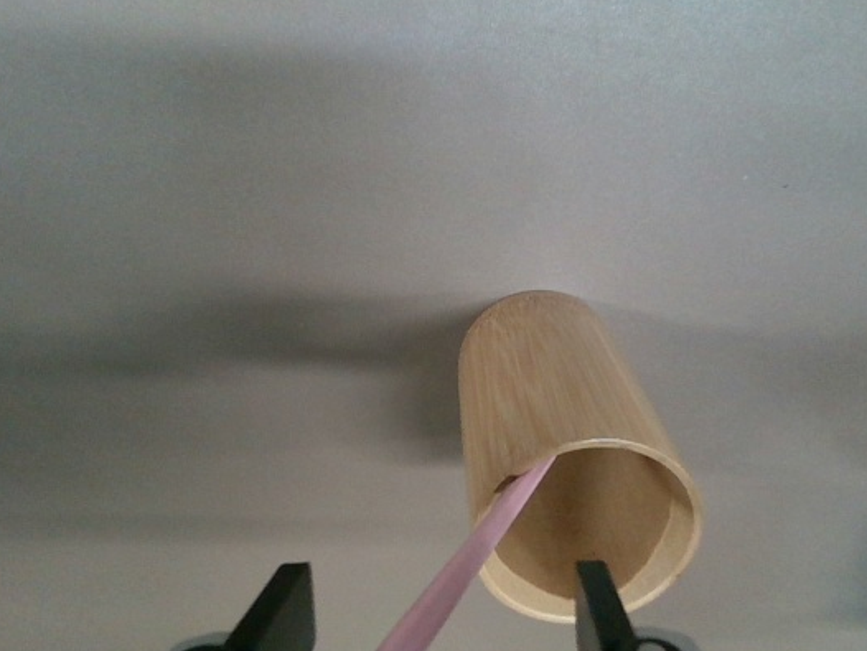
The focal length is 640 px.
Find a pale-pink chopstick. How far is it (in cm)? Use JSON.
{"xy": [404, 646], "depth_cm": 12.6}
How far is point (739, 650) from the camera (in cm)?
44.4
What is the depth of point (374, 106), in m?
0.261
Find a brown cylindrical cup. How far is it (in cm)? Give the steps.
Location: (546, 386)
Opposite edges: (467, 469), (668, 437)
Size in the image = √((668 - 467)² + (469 - 437)²) = 204 px
Real size ≈ 6.7 cm
Depth = focal length × real size / size in the image = 640 × 6.7 / 204 = 21.0 cm
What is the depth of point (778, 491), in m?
0.376
